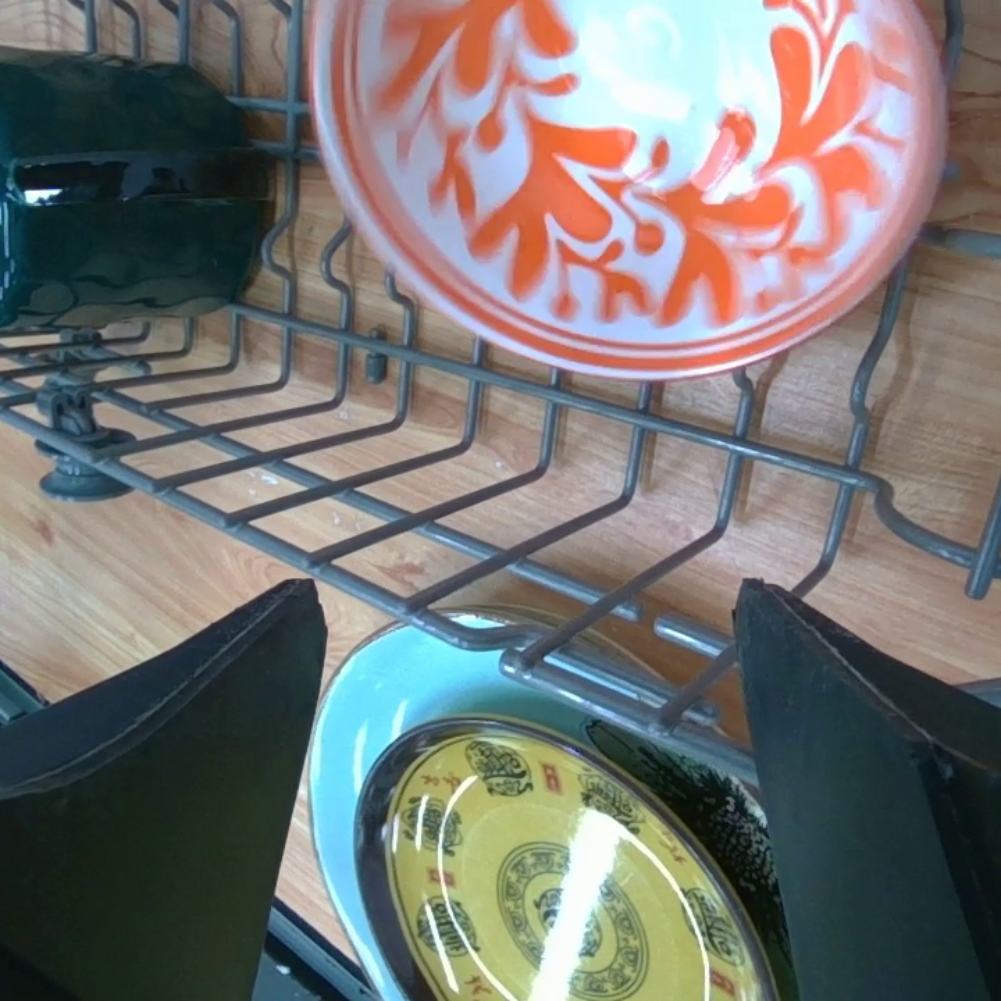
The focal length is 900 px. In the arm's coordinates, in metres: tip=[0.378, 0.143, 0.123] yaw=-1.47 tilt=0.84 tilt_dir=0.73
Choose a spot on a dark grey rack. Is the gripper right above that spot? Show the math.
Dark grey rack: at (6, 384)
Where the gripper would land: (755, 482)
Error right in the picture ≈ -0.231 m
Error up in the picture ≈ 0.021 m
Picture right, in the arm's axes = (cos(yaw), sin(yaw)) = (cos(-1.47), sin(-1.47)) = (0.101, -0.995)
Picture up, in the arm's axes = (-sin(yaw), cos(yaw)) = (0.995, 0.101)
Move = error right × picture right + error up × picture up = -0.231 × (0.101, -0.995) + 0.021 × (0.995, 0.101) = (-0.002, 0.232) m
Target = tip + move = (0.378, 0.143) + (-0.002, 0.232) = (0.376, 0.375) m
Distance to move = √((-0.002)² + 0.232²) = 0.232 m
Lined up (within 0.02 m)? 0.232 ≥ 0.02, so no
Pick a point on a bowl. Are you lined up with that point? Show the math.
Bowl: at (549, 894)
Where the gripper would land: (755, 482)
Error right in the picture ≈ -0.053 m
Error up in the picture ≈ -0.135 m
Picture right, in the arm's axes = (cos(yaw), sin(yaw)) = (cos(-1.47), sin(-1.47)) = (0.101, -0.995)
Picture up, in the arm's axes = (-sin(yaw), cos(yaw)) = (0.995, 0.101)
Move = error right × picture right + error up × picture up = -0.053 × (0.101, -0.995) + (-0.135) × (0.995, 0.101) = (-0.140, 0.039) m
Target = tip + move = (0.378, 0.143) + (-0.140, 0.039) = (0.238, 0.182) m
Distance to move = √((-0.140)² + 0.039²) = 0.145 m
Lined up (within 0.02 m)? 0.145 ≥ 0.02, so no
